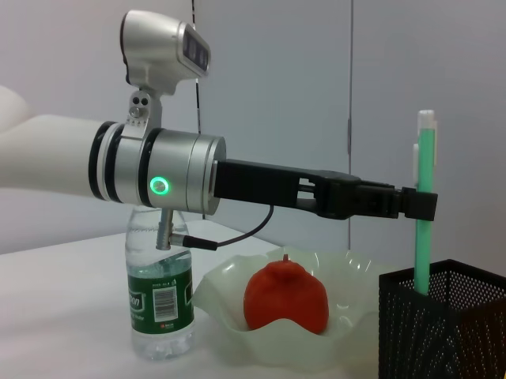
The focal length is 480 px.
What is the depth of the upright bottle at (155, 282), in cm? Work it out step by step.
True size ≈ 5.6 cm
Endpoints: (128, 284), (191, 281)
Size in the image = sqrt((191 - 128)^2 + (284 - 281)^2) = 63 px
Depth = focal length * true size / size in the image = 480 * 5.6 / 63 = 42.7 cm
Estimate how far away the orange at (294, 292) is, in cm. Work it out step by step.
True size ≈ 8.3 cm
Endpoints: (245, 290), (327, 295)
Size in the image = sqrt((327 - 245)^2 + (295 - 290)^2) = 82 px
Depth = focal length * true size / size in the image = 480 * 8.3 / 82 = 48.6 cm
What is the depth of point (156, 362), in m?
0.444
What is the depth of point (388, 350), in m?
0.342
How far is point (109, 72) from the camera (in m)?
0.846
